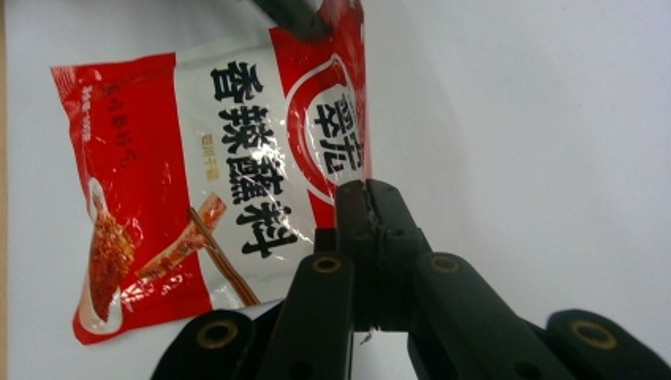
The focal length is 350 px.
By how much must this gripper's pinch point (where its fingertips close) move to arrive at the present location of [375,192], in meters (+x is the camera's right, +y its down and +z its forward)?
(0.005, -0.006, 0.004)

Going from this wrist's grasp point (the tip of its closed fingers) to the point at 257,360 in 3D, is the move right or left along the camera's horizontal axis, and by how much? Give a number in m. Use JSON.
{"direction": "left", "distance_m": 0.022}

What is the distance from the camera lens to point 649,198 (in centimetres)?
17.3

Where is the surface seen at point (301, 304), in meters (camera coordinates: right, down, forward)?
(-0.006, 0.021, 0.062)

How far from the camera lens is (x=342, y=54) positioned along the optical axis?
0.187m

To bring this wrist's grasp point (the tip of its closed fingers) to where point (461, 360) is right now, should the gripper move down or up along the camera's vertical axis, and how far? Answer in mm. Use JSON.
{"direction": "down", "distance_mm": 19}

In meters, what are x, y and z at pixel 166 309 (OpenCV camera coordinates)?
(-0.080, 0.057, 0.164)

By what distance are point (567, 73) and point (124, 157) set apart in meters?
0.245

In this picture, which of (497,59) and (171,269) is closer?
(171,269)

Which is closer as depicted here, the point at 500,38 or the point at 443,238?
the point at 443,238

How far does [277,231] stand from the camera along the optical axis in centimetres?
17.0

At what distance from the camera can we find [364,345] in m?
0.162

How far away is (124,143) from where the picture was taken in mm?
177

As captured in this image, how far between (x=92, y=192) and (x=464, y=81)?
206mm

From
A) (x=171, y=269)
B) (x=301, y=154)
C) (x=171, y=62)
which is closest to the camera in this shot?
(x=171, y=269)

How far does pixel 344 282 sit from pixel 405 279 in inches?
0.76

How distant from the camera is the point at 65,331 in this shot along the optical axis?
0.173 meters

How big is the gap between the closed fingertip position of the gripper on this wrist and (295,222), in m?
0.067

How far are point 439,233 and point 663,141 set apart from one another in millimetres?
129

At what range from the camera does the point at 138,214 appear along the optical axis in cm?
16.6

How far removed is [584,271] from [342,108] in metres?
0.146

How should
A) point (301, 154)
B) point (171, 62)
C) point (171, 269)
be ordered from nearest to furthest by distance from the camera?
point (171, 269) < point (301, 154) < point (171, 62)

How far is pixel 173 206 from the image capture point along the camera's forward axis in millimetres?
168

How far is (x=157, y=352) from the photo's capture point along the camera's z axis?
0.168 metres

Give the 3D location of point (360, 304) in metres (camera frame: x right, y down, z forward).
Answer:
(0.006, 0.028, 0.082)

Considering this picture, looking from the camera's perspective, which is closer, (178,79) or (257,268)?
(257,268)

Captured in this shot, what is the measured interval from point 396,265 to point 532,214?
0.127 meters
